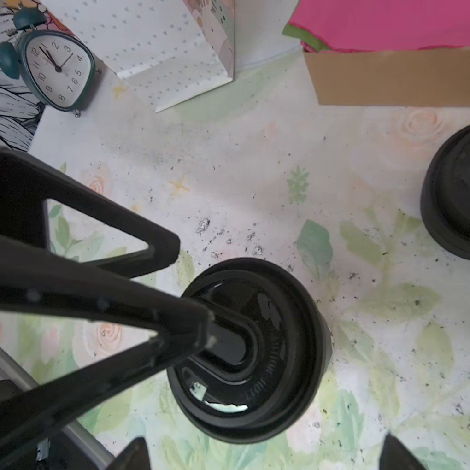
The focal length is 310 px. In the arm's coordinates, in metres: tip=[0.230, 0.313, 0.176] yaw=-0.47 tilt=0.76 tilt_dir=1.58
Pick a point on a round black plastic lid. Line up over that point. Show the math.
Round black plastic lid: pixel (243, 396)
Where the gripper would land: (312, 412)
Gap right in the image ≈ -0.028 m
Gap up in the image ≈ 0.007 m
Image right, in the arm's axes = (cos(yaw), sin(yaw)) = (cos(-0.47), sin(-0.47)) = (0.892, -0.453)
Image up, in the arm's axes = (-sin(yaw), cos(yaw)) = (0.453, 0.892)
Move = gap right · image right + gap up · image up = -0.028 · (0.892, -0.453) + 0.007 · (0.453, 0.892) = (-0.022, 0.019) m
New position = tip + move = (0.230, 0.313) + (-0.022, 0.019) = (0.208, 0.332) m
Length of the move = √((-0.022)² + 0.019²) = 0.029 m
Already lined up (within 0.02 m)? 0.029 ≥ 0.02, so no
